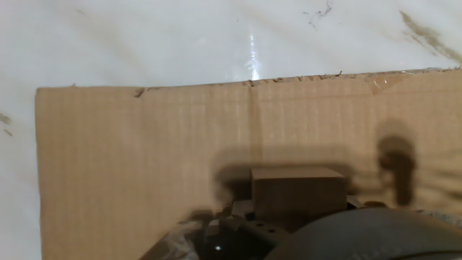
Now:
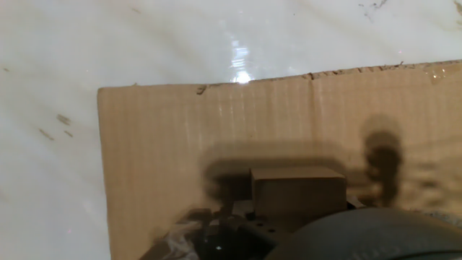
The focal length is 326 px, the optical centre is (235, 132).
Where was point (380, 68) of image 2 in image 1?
[320, 77]
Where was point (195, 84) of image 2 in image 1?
[134, 87]
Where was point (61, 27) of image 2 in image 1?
[5, 27]
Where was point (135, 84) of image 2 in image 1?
[73, 85]
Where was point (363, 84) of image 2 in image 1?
[303, 93]
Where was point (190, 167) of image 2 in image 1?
[125, 171]
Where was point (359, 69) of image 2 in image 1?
[299, 78]
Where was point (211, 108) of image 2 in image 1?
[149, 112]
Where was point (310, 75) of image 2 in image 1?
[249, 82]
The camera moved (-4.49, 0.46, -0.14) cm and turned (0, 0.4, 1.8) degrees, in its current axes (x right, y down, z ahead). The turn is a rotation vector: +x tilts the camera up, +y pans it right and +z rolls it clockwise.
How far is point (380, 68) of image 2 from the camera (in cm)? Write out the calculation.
Match in image 1: (320, 77)
Lens distortion: small
Without the rotation = (320, 77) rotated by (0, -0.4, -1.8) degrees = (316, 74)
Disparity in x = 316 - 380 = -64 px
Pixels from centre = 316 - 235 = 81 px
Depth = (focal length * move right - pixels from centre * move ahead) / disparity = (326 * (-4.49) - 81 * (-0.14)) / (-64) = (-1463.74 - (-11.34)) / (-64) = -1452.4 / (-64) = 22.7 cm
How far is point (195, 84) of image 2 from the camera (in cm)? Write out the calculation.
Match in image 1: (134, 87)
Lens distortion: small
Without the rotation = (134, 87) rotated by (0, -0.4, -1.8) degrees = (130, 90)
Disparity in x = 130 - 195 = -65 px
Pixels from centre = 130 - 235 = -105 px
Depth = (focal length * move right - pixels from centre * move ahead) / disparity = (326 * (-4.49) - (-105) * (-0.14)) / (-65) = (-1463.74 - 14.7) / (-65) = -1478.44 / (-65) = 22.7 cm
